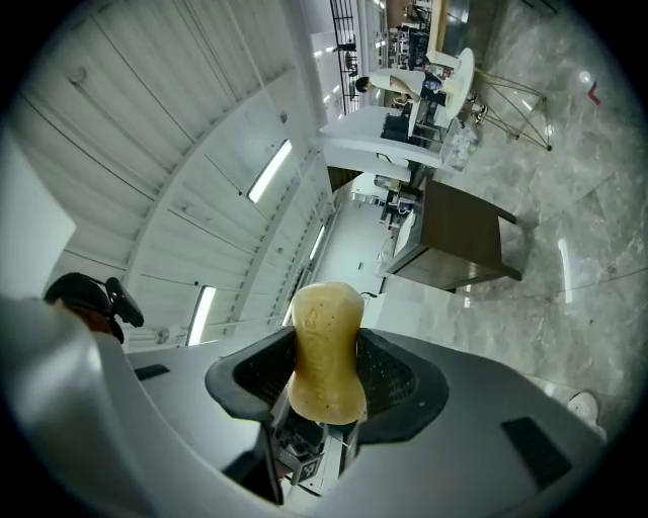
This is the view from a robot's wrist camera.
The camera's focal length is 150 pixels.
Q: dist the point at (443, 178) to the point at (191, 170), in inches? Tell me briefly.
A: distance from the point at (443, 178) to the point at (191, 170) is roughly 143.4 inches
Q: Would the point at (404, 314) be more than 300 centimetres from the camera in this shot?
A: No
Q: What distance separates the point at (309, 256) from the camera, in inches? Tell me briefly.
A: Relative to the camera, the point at (309, 256) sits at a depth of 185.2 inches.
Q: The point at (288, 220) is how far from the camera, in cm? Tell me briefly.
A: The point at (288, 220) is at a depth of 346.0 centimetres.
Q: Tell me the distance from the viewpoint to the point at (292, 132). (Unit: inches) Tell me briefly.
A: The point at (292, 132) lies at roughly 96.0 inches from the camera.
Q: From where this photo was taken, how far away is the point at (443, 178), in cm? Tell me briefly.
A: The range from the camera to the point at (443, 178) is 213.0 centimetres.
